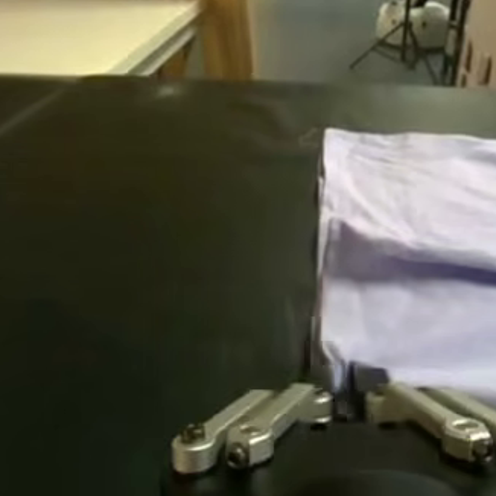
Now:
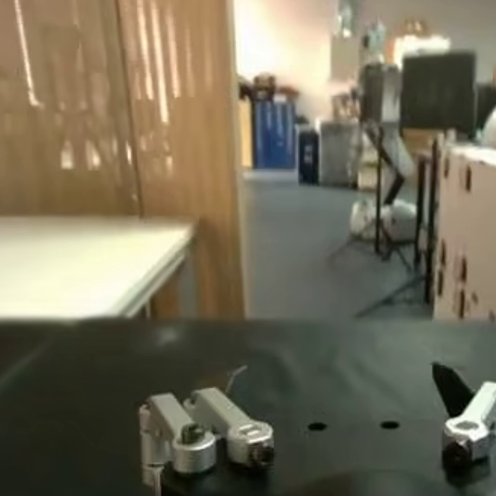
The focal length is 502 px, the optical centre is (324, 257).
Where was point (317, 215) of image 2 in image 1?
[341, 17]
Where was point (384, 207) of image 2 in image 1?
[414, 9]
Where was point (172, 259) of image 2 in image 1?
[178, 33]
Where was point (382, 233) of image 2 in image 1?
[410, 37]
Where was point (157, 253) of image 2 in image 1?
[161, 23]
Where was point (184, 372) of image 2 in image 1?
[183, 119]
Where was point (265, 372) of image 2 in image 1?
[260, 121]
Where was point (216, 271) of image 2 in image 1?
[225, 54]
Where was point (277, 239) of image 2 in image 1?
[297, 43]
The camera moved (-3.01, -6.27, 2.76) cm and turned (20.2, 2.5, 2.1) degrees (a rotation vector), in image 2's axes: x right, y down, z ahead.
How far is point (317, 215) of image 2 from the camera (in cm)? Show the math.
Match in image 1: (341, 17)
Lens distortion: small
Without the rotation = (341, 17) rotated by (-20.2, -2.5, -2.1) degrees = (313, 210)
Disparity in y = 210 - 215 = -5 px, too small to triangulate
Estimated depth ~ 475.5 cm
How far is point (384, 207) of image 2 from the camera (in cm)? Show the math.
Match in image 1: (414, 9)
Lens distortion: small
Without the rotation = (414, 9) rotated by (-20.2, -2.5, -2.1) degrees = (378, 202)
Disparity in x = 378 - 384 = -6 px, too small to triangulate
Estimated depth ~ 367.7 cm
